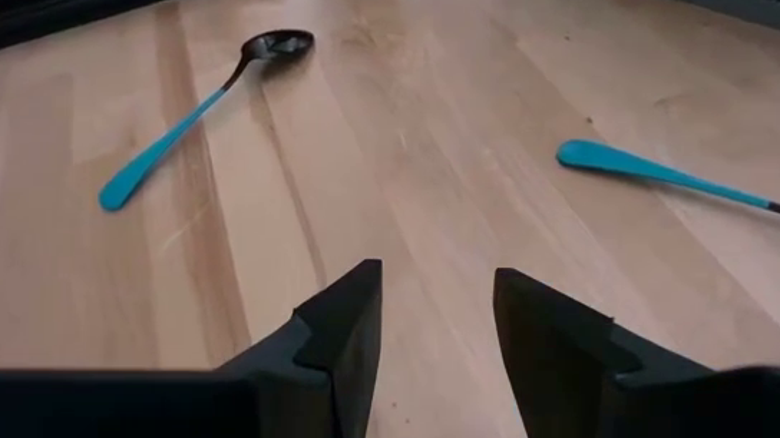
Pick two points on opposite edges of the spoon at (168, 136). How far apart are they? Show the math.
Physical size ≈ 18.4 cm
Opposite edges: (99, 195), (296, 30)
Size in the image = √((296 − 99)² + (195 − 30)²) = 257 px
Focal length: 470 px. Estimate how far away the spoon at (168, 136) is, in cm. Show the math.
Depth = focal length × physical size / size in the image = 470 × 18.4 / 257 = 33.6 cm
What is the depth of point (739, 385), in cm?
3.8
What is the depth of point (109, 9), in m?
0.421
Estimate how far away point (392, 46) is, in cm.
36.0
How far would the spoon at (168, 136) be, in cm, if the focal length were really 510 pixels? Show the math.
Depth = focal length × physical size / size in the image = 510 × 18.4 / 257 = 36.5 cm
